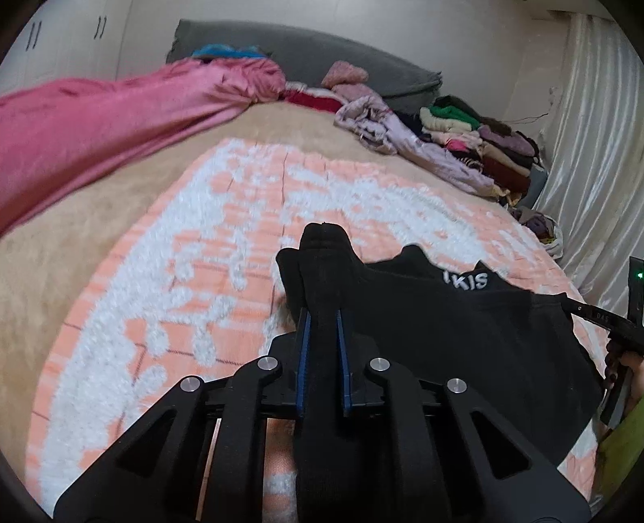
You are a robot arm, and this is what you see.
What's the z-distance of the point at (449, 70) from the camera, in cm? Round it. 147 cm
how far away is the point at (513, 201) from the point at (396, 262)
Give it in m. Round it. 1.90 m
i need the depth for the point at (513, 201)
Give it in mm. 1439 mm
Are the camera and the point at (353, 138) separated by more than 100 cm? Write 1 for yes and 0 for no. 0
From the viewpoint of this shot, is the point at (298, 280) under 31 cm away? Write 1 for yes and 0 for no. 1
